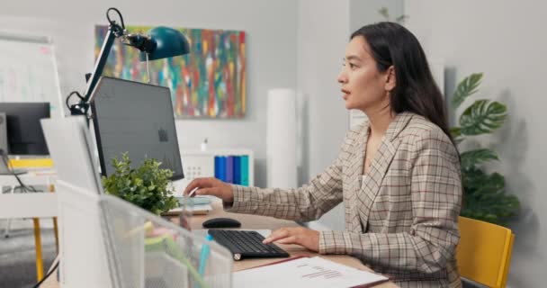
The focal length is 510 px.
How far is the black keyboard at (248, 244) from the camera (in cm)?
110.1
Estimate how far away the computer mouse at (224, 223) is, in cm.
140.1
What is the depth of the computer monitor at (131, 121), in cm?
144.6
